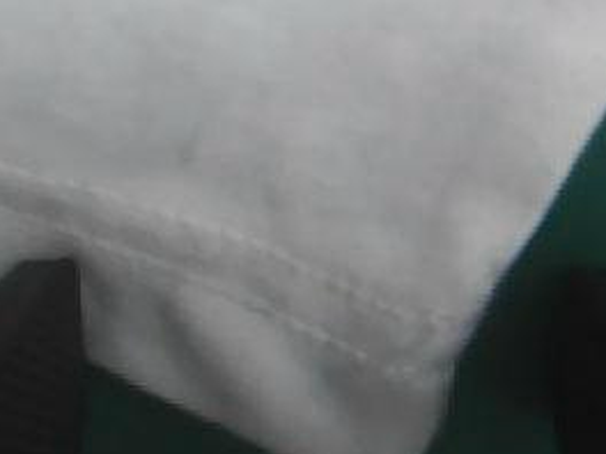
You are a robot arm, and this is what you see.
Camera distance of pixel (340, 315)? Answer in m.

Relative to the camera, pixel (340, 315) sits at a depth of 0.122 m.

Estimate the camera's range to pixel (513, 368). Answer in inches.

The camera is separated from pixel (513, 368) by 5.0 in.

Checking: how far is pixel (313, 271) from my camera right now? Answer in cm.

The camera sees pixel (313, 271) at a depth of 12.0 cm.

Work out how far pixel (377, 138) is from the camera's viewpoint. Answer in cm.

The camera is separated from pixel (377, 138) by 11.2 cm.

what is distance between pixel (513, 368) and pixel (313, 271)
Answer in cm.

Measured in 3D, the distance from pixel (513, 368) to pixel (313, 271) is 2.5 cm.

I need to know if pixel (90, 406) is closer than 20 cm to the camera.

yes

